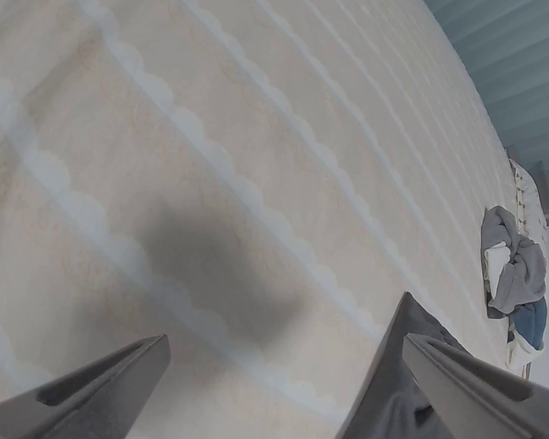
Quick one: the surface at (x=365, y=29) or the surface at (x=296, y=181), which is farther out from the camera?
a. the surface at (x=296, y=181)
b. the surface at (x=365, y=29)
b
Could you estimate how far the surface at (x=298, y=425) is from the camera?
a. 94 mm
b. 151 mm
b
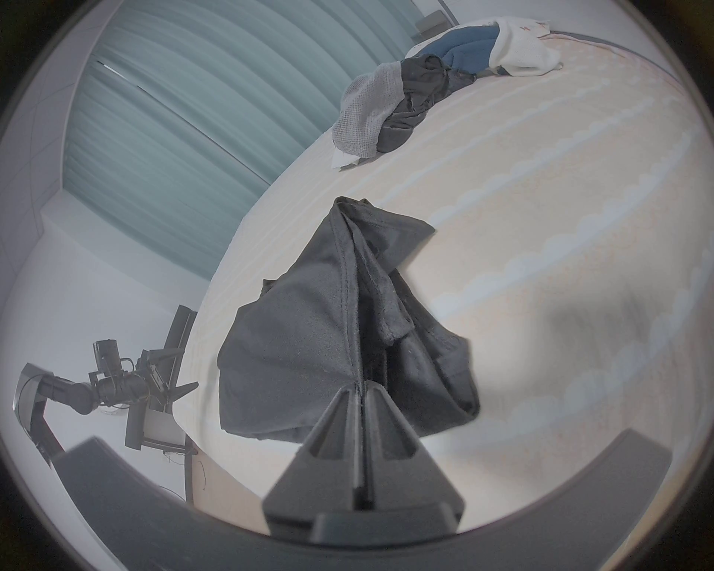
Quick one: the surface at (x=474, y=249) or the surface at (x=289, y=118), which is farther out from the camera?
a. the surface at (x=474, y=249)
b. the surface at (x=289, y=118)
b
Could you estimate how far the surface at (x=408, y=158) is from the camera?
a. 391 mm
b. 223 mm
b
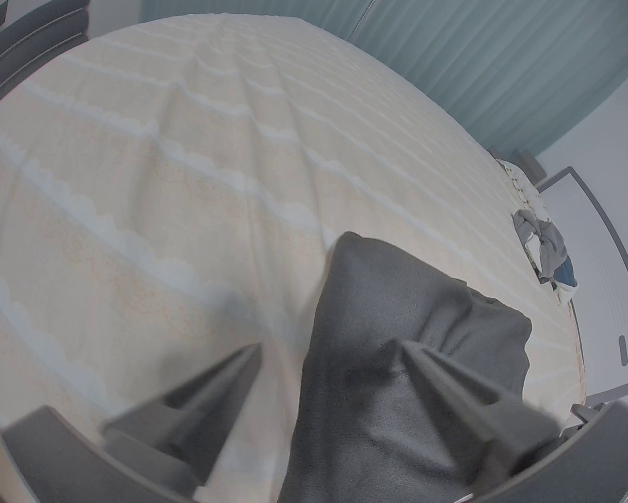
Quick one: the surface at (x=356, y=109) or the surface at (x=156, y=355), which is farther out from the camera?
a. the surface at (x=356, y=109)
b. the surface at (x=156, y=355)
a
Could you estimate how far the surface at (x=382, y=163) is from the camera?
a. 168 mm
b. 238 mm
b
